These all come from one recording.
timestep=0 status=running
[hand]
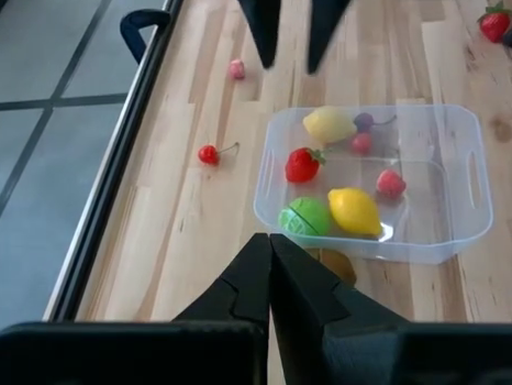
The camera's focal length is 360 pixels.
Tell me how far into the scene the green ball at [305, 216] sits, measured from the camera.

36.7 cm.

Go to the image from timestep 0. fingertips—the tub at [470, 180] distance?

34.9 cm.

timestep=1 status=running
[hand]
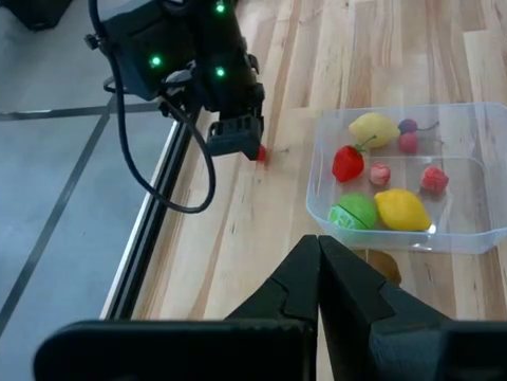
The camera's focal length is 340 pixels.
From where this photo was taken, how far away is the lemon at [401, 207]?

35.7 cm.

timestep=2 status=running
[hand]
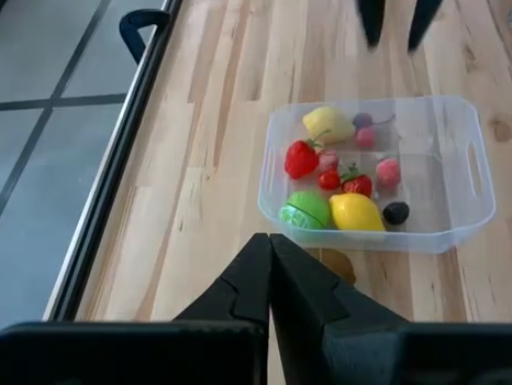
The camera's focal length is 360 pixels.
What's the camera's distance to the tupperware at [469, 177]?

37.6 cm.

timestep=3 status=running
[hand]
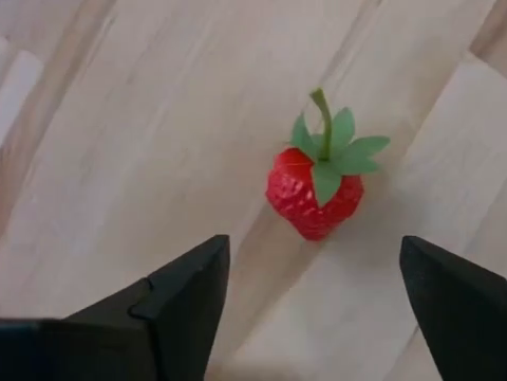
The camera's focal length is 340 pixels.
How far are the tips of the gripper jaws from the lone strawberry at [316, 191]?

2.4 cm.

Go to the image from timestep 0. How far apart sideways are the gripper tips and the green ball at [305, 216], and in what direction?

Right 5.3 cm.

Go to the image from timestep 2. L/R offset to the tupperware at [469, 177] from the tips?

Right 23.1 cm.

